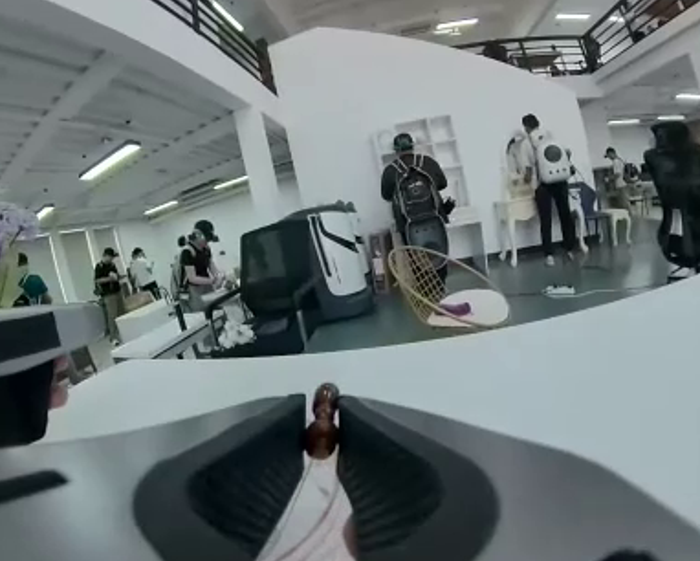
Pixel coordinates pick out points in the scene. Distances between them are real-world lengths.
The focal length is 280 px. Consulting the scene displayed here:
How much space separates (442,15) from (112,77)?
28.710 feet

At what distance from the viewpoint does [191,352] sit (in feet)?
6.819

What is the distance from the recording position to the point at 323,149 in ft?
11.705

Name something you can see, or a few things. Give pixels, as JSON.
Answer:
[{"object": "spoon", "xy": [323, 428]}]

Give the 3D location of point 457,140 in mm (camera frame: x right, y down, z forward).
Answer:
(1410, -1775, 3219)

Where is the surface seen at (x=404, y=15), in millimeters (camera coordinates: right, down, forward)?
(1703, -7286, 5757)

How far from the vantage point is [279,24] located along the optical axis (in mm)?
4245

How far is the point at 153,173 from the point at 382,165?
13.712 feet

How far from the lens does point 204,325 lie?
1.791 meters

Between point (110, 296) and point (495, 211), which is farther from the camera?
point (110, 296)

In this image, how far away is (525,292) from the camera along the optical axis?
2414 mm

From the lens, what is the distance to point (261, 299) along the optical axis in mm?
1603

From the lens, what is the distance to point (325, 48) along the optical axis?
3.177m

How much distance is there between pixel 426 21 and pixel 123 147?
28.165 ft

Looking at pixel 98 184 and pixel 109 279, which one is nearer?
pixel 98 184

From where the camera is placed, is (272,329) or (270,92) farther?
(270,92)

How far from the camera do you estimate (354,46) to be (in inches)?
122.38

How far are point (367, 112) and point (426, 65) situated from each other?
1051 millimetres
